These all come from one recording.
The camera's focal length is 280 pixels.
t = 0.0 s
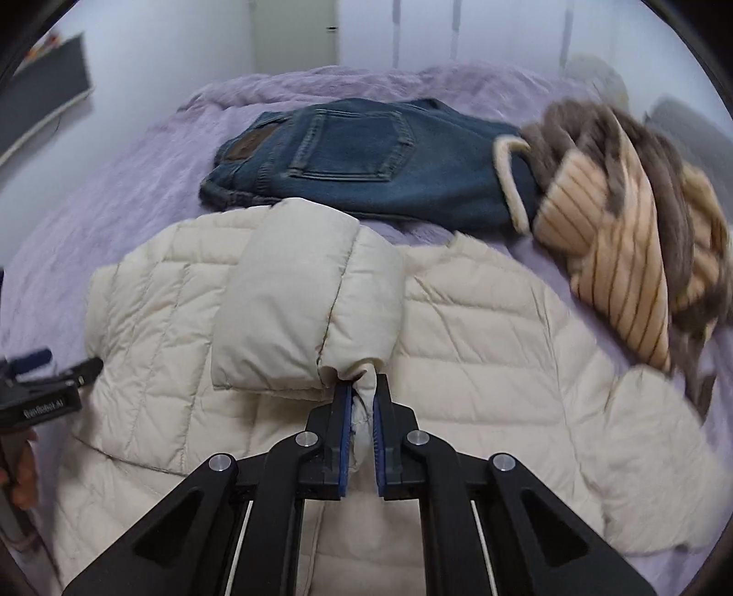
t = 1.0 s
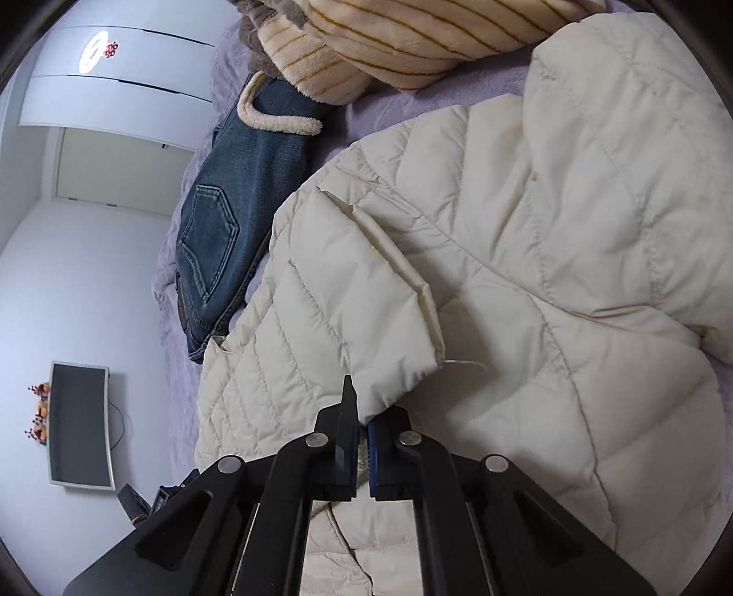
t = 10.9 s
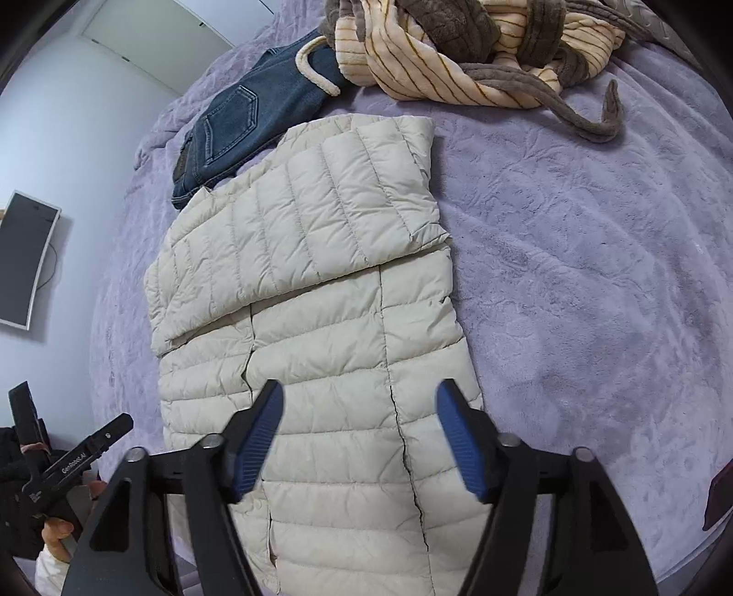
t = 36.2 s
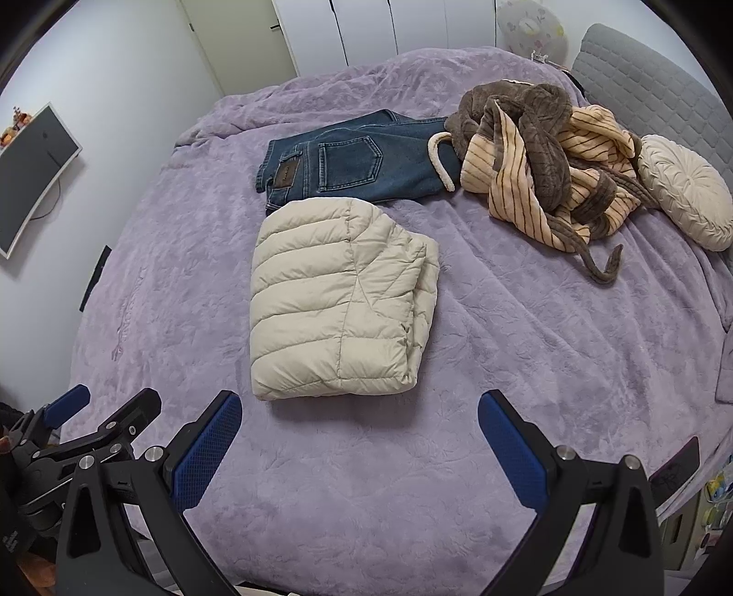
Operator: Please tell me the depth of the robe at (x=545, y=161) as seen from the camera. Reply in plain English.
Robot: The robe at (x=545, y=161) is at a depth of 34.7 cm.
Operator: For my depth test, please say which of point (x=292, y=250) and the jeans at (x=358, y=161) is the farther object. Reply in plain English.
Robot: Seen from the camera, of point (x=292, y=250) and the jeans at (x=358, y=161) the further one is the jeans at (x=358, y=161).
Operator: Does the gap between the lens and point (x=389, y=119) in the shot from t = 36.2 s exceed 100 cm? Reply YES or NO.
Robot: NO.
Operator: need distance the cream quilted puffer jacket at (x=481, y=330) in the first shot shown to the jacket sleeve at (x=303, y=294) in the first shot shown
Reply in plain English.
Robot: Between the cream quilted puffer jacket at (x=481, y=330) in the first shot shown and the jacket sleeve at (x=303, y=294) in the first shot shown, the distance is 13.0 cm.
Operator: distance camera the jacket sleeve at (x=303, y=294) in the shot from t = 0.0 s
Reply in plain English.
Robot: The camera is separated from the jacket sleeve at (x=303, y=294) in the shot from t = 0.0 s by 11.2 cm.
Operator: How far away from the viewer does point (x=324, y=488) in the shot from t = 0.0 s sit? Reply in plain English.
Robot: Seen from the camera, point (x=324, y=488) in the shot from t = 0.0 s lies at a depth of 6.2 cm.
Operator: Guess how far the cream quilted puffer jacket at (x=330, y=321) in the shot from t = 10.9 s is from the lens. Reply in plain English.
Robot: The distance from the camera to the cream quilted puffer jacket at (x=330, y=321) in the shot from t = 10.9 s is 22.8 cm.
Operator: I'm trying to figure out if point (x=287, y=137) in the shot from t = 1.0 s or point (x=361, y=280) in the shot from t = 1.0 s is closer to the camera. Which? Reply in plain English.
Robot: Checking point (x=287, y=137) in the shot from t = 1.0 s against point (x=361, y=280) in the shot from t = 1.0 s, the one with less depth is point (x=361, y=280) in the shot from t = 1.0 s.
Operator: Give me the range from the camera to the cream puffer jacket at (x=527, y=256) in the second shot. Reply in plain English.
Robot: The cream puffer jacket at (x=527, y=256) in the second shot lies at roughly 8.9 cm from the camera.
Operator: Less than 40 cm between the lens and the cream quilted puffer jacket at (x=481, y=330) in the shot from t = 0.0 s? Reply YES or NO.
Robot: YES.
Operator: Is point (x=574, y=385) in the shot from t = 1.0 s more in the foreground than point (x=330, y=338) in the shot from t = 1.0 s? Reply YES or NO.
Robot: YES.
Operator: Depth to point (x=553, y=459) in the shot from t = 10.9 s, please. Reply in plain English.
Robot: Point (x=553, y=459) in the shot from t = 10.9 s sits 6.4 cm from the camera.
